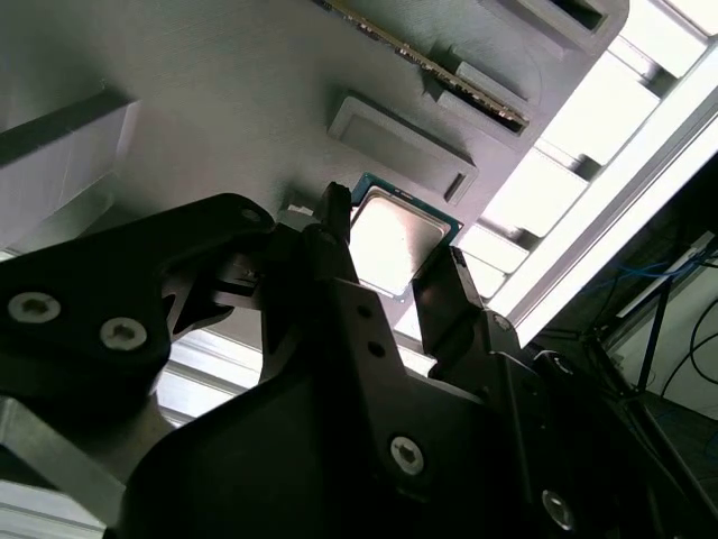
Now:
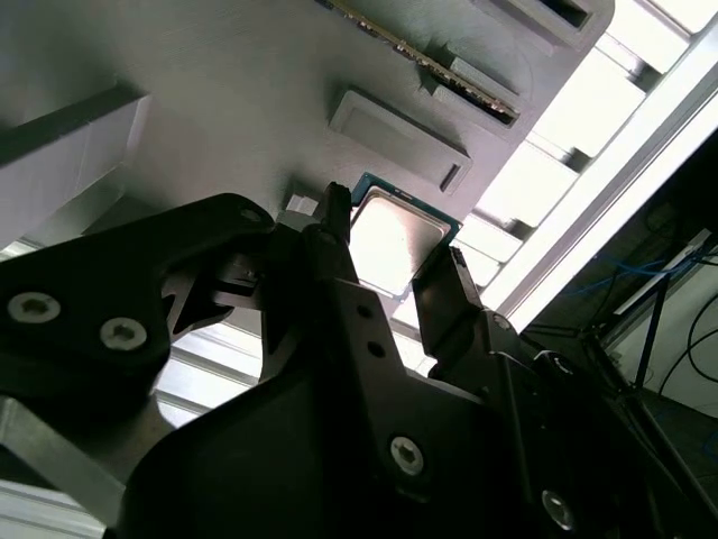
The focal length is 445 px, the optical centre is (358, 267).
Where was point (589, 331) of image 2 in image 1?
[591, 334]
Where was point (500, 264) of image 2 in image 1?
[506, 275]
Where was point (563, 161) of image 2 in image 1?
[572, 168]
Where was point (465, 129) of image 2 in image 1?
[470, 136]
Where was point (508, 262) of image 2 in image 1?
[514, 272]
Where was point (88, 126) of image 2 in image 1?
[70, 135]
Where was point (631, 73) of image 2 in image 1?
[643, 77]
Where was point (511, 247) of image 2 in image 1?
[517, 258]
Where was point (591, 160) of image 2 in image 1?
[602, 167]
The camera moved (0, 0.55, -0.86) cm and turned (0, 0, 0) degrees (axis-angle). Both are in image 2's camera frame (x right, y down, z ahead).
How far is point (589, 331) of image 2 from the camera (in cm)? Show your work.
In image 1: (591, 334)
Lens distortion: small
With the camera's turn undone = (591, 334) rotated by (0, 0, 0) degrees = (591, 334)
Parallax in y = 334 - 331 = 3 px, too small to triangulate
Depth: about 119.4 cm
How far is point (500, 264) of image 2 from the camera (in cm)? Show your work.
In image 1: (506, 275)
Lens distortion: small
With the camera's turn undone = (506, 275) rotated by (0, 0, 0) degrees = (506, 275)
Parallax in y = 275 - 264 = 11 px
Pixels from centre = 275 - 267 = 8 px
Depth = (focal length * move down - pixels from centre * move ahead) / parallax = (445 * 0.55 - 8 * (-0.86)) / 11 = (244.75 - (-6.88)) / 11 = 251.63 / 11 = 22.9 cm
